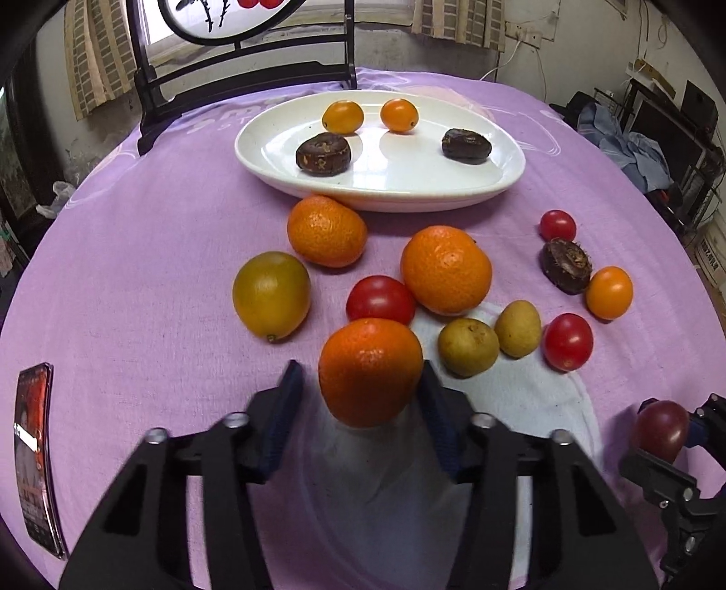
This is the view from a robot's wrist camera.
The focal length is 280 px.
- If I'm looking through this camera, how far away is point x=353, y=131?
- About 23.9 cm.
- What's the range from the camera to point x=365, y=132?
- About 24.9 cm.
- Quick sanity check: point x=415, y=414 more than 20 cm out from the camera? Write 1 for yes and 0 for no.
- 0
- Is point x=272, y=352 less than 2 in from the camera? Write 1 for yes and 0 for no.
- 0
